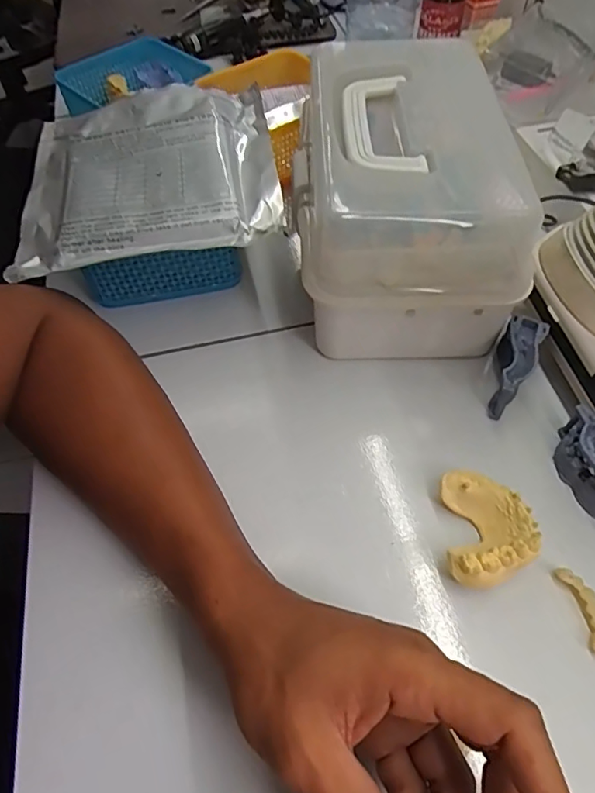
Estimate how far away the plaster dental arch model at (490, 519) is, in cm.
31.9
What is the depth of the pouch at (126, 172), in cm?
41.8
